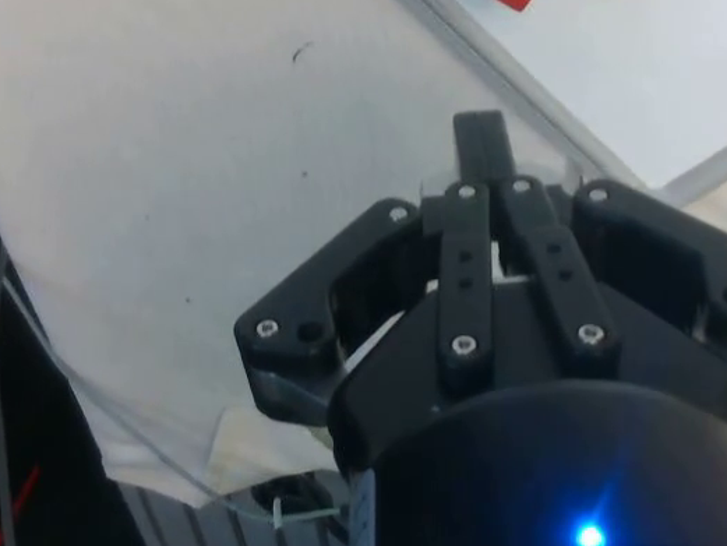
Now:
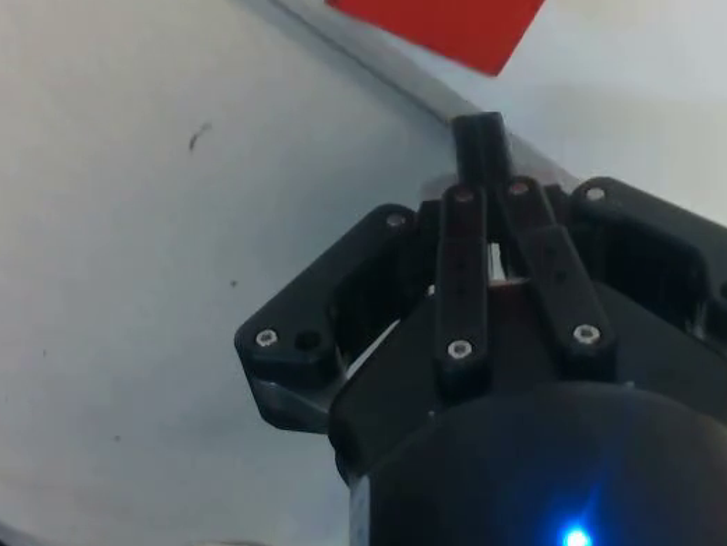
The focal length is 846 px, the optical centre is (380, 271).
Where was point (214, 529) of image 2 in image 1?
[249, 396]
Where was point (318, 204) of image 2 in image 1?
[379, 115]
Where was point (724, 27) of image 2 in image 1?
[681, 7]
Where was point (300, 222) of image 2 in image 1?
[363, 128]
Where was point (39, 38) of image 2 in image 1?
out of view
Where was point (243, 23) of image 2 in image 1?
out of view
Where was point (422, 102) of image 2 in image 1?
[466, 39]
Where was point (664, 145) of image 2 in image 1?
[634, 93]
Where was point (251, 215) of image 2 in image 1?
[328, 118]
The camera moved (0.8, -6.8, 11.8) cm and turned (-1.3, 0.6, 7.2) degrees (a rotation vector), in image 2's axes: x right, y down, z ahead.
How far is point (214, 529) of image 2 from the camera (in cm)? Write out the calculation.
Match in image 1: (249, 396)
Lens distortion: small
With the camera's turn undone = (249, 396) rotated by (1.3, -0.6, -7.2) degrees = (256, 393)
Shift in y = 393 − 529 = -136 px
Pixels from centre = 393 − 271 = 122 px
Depth = (focal length × move down − pixels from centre × move ahead) ÷ shift = (846 × (-6.8) − 122 × 11.8) ÷ (-136) = (-5752.8 − 1439.6) ÷ (-136) = -7192.4 ÷ (-136) = 52.9 cm
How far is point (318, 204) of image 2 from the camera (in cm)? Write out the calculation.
Match in image 1: (379, 115)
Lens distortion: small
With the camera's turn undone = (379, 115) rotated by (1.3, -0.6, -7.2) degrees = (349, 97)
Shift in y = 97 − 204 = -107 px
Pixels from centre = 97 − 271 = -174 px
Depth = (focal length × move down − pixels from centre × move ahead) ÷ shift = (846 × (-6.8) − (-174) × 11.8) ÷ (-107) = (-5752.8 − (-2053.2)) ÷ (-107) = -3699.6 ÷ (-107) = 34.6 cm
